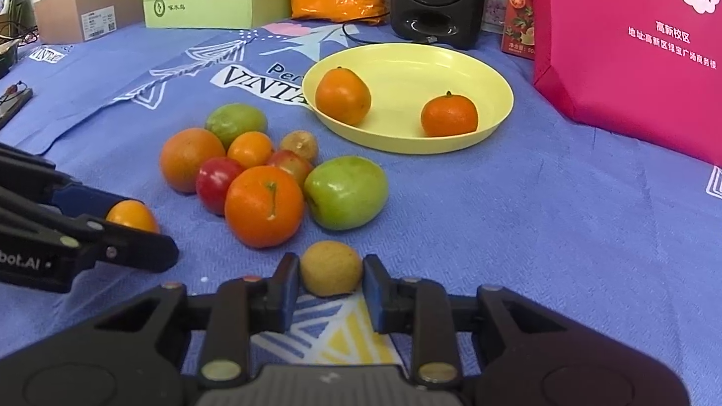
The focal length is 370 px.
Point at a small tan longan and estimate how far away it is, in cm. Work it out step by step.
Position in the image: (331, 268)
Endpoints: (331, 240), (331, 296)
Apparent size = 296 - 240 = 56 px
True size ≈ 2.2 cm
Distance from the camera = focal length × true size / apparent size = 370 × 2.2 / 56 = 14.5 cm
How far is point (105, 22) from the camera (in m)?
0.61
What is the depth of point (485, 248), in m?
0.18
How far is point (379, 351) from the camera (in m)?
0.13
